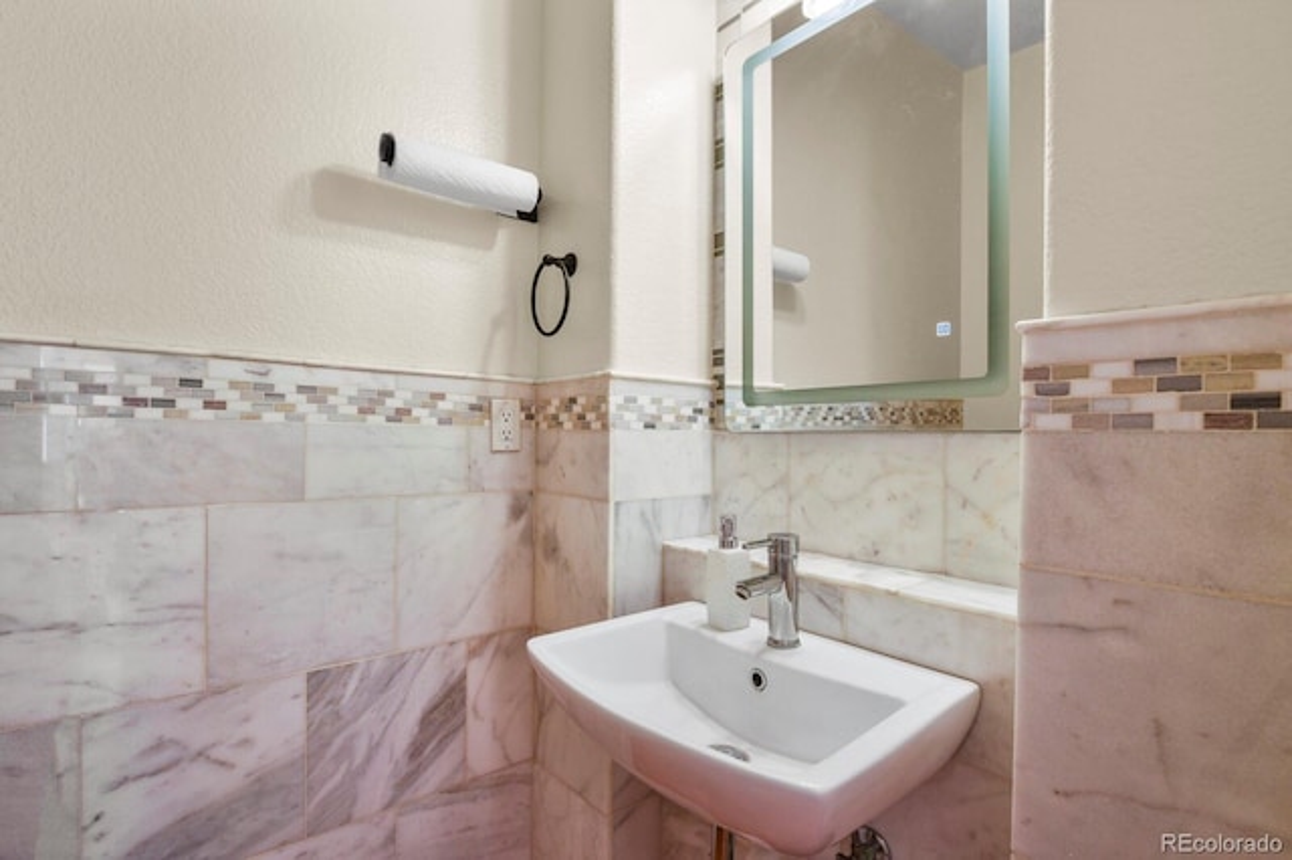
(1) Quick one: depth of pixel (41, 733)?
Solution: It's roughly 102.0 cm from the lens.
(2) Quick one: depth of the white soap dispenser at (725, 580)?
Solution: It's roughly 115.1 cm from the lens.
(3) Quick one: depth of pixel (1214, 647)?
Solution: It's roughly 69.6 cm from the lens.
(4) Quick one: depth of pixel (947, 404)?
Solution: It's roughly 112.0 cm from the lens.
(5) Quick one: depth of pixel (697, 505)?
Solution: It's roughly 142.9 cm from the lens.
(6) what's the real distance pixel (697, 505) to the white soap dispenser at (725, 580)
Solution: About 29.3 cm, straight-line.
